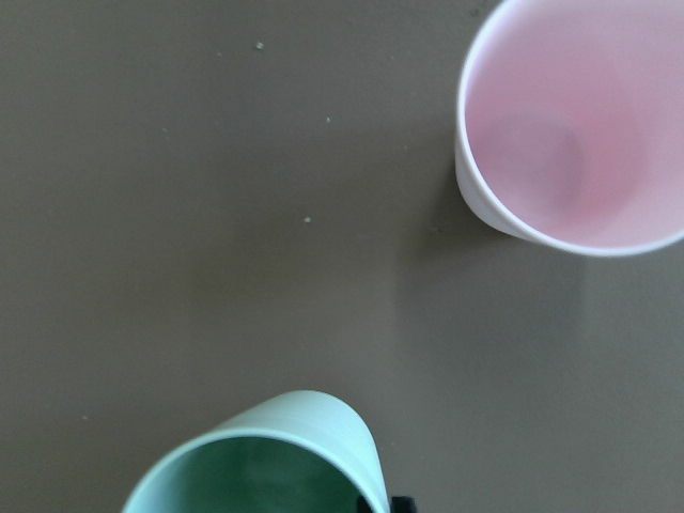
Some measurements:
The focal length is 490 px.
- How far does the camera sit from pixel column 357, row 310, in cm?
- I'd say 21.6 cm.
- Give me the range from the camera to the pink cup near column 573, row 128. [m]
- 0.207 m, roughly.
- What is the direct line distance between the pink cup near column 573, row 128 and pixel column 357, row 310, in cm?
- It comes to 11.9 cm.
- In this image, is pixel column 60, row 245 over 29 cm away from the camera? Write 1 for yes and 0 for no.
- 0
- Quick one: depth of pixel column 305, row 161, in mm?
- Approximately 220 mm.
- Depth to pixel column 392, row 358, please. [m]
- Estimated at 0.214 m.
